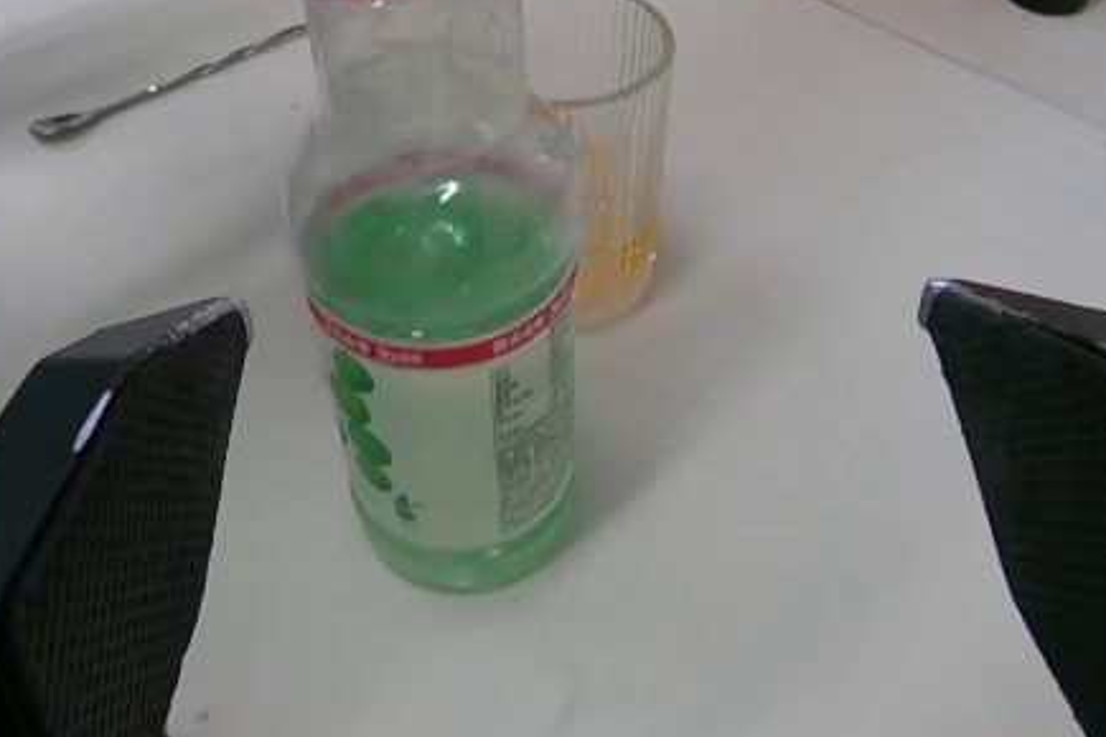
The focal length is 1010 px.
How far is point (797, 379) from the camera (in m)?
0.310
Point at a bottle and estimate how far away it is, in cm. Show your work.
Location: (433, 194)
Opposite edges: (294, 183), (574, 173)
Size in pixels = √((574 - 294)² + (183 - 173)²) = 280 px
Actual size ≈ 5.6 cm
Distance from the camera = focal length · actual size / size in pixels = 1010 · 5.6 / 280 = 20.2 cm
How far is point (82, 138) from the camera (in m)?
0.408
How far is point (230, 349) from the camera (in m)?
0.096
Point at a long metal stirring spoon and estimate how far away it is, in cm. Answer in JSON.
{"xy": [62, 128], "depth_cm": 40.9}
